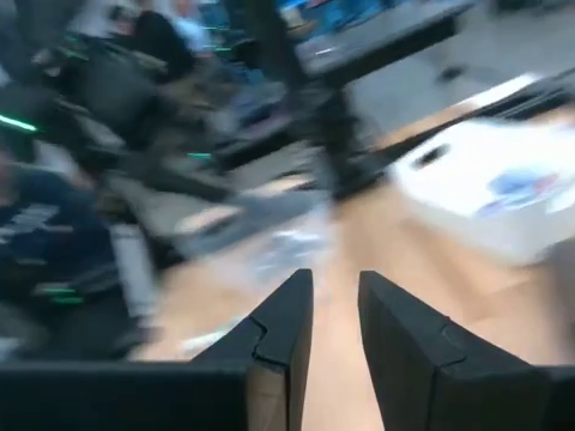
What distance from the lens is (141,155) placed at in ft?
1.204

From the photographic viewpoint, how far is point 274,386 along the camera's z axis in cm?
5.4

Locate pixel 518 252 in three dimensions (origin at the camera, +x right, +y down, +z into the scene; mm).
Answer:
(221, 35, 359)

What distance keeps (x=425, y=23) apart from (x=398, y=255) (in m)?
0.661

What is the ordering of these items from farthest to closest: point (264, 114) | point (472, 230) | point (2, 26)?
point (264, 114) → point (2, 26) → point (472, 230)

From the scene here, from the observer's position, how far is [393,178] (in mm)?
625

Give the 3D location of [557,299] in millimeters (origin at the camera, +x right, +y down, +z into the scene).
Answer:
(219, 68, 302)

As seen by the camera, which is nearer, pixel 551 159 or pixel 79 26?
pixel 79 26

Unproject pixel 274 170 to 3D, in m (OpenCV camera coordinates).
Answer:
(-0.027, -0.101, 0.880)

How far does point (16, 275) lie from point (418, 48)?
956mm

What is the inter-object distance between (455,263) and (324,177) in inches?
12.91

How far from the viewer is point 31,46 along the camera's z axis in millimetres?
346

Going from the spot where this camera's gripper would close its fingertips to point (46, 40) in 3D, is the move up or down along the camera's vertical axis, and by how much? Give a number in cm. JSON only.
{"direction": "up", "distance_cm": 16.8}

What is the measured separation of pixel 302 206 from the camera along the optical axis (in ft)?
1.987

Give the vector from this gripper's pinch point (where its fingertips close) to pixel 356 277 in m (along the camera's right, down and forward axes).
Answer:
(0.069, 0.056, 0.364)

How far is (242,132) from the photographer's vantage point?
1.000 metres

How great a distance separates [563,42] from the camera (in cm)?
303.1

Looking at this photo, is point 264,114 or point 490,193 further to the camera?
point 264,114

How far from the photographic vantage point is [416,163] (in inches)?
19.72

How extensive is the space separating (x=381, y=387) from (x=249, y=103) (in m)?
1.111

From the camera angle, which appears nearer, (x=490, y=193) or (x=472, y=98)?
(x=490, y=193)

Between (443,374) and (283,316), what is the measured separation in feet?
0.103

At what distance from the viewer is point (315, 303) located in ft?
1.522

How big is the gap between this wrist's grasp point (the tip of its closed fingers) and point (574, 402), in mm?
76

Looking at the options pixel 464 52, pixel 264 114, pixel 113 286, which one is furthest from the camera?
pixel 464 52

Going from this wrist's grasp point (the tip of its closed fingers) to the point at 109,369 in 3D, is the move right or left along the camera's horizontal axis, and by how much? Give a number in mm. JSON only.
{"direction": "left", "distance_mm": 32}

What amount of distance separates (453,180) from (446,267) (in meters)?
0.139
